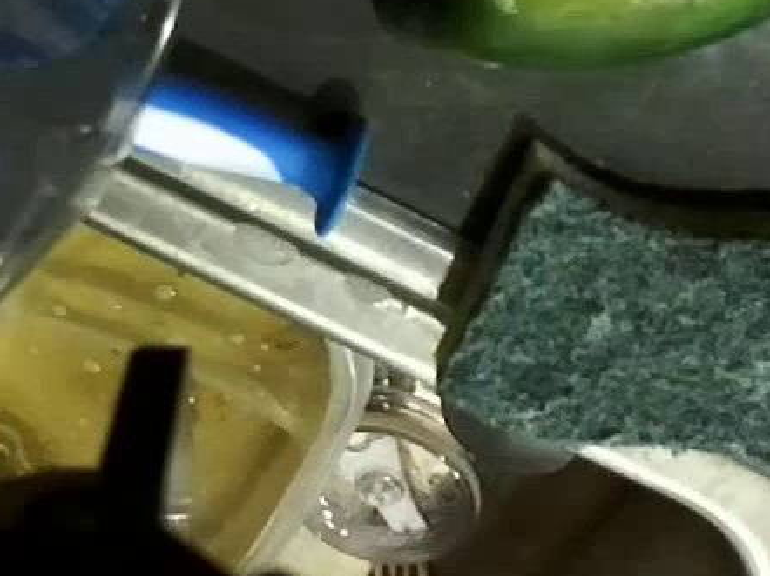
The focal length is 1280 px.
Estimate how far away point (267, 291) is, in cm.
34.3
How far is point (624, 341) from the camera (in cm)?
32.0
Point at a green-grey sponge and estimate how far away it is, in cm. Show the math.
Position in the image: (694, 317)
Opposite edges: (681, 448), (740, 194)
Span in pixels = sqrt((740 - 681)^2 + (448 - 194)^2) = 261 px
Actual span: about 6.8 cm
Depth = focal length * actual span / span in pixels = 1280 * 6.8 / 261 = 33.3 cm
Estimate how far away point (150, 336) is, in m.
0.51
